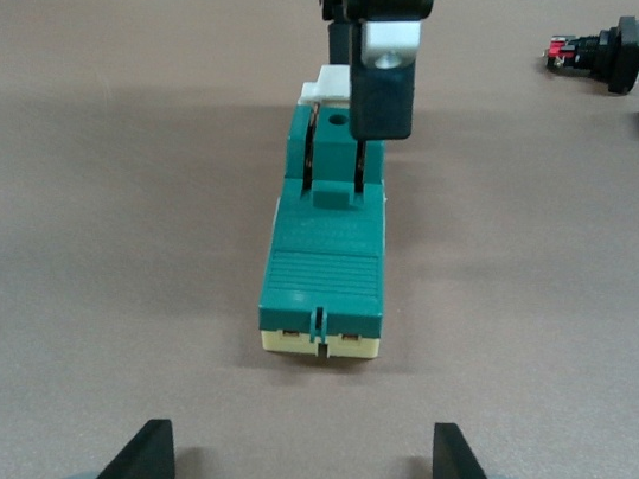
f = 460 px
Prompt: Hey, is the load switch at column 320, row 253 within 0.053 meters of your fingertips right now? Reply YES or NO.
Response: NO

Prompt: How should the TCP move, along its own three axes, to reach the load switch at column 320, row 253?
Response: 0.006 meters to the right, 0.070 meters up, 0.014 meters forward

